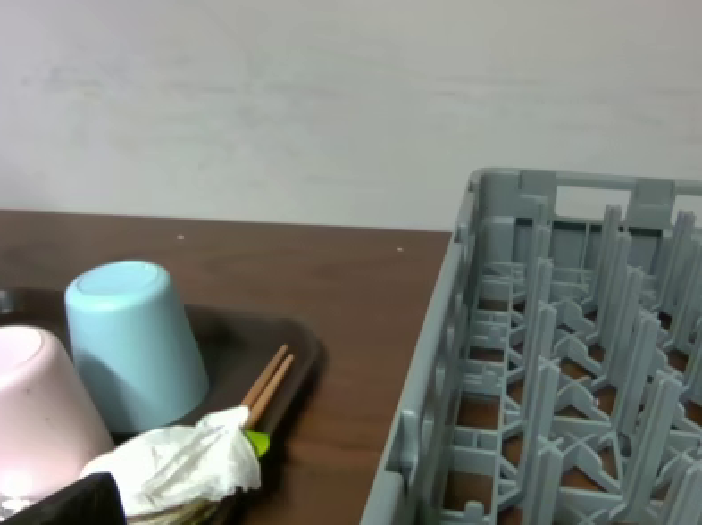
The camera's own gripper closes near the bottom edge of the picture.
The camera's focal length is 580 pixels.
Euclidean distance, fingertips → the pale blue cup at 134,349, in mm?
Approximately 276 millimeters.
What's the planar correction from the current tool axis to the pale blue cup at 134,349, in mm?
160 millimeters left and 82 millimeters down.
